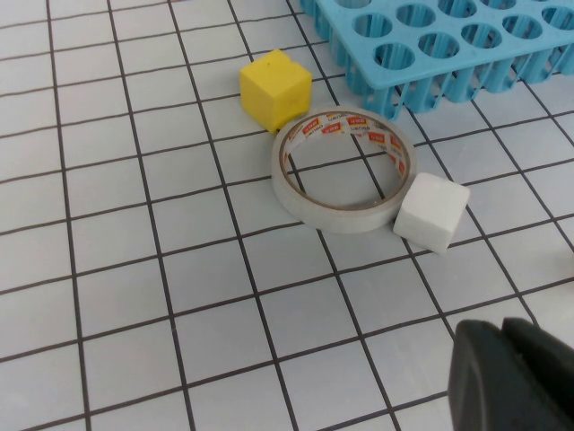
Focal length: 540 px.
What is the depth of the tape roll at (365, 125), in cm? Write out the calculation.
Physical size ≈ 9.3 cm
Edge pixels: (272, 170), (415, 170)
Size in the image = 415 - 272 = 143 px
Distance from the camera = focal length · physical size / size in the image = 540 · 9.3 / 143 = 35.1 cm
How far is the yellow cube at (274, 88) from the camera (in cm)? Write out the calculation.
Physical size ≈ 5.4 cm
Edge pixels: (244, 109), (305, 69)
Size in the image = √((305 - 244)² + (109 - 69)²) = 73 px
Distance from the camera = focal length · physical size / size in the image = 540 · 5.4 / 73 = 39.9 cm
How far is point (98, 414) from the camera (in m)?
0.278
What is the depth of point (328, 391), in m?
0.288
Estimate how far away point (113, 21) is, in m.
0.468
